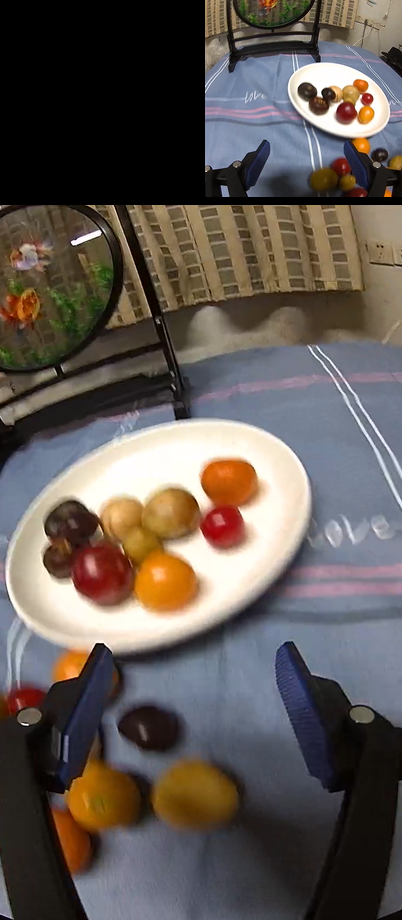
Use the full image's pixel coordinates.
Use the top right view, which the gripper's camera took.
(1) Find the true width of the red plum at [346, 112]. Measure in cm. No need to be exact. Write numbers in words.
Solution: four centimetres
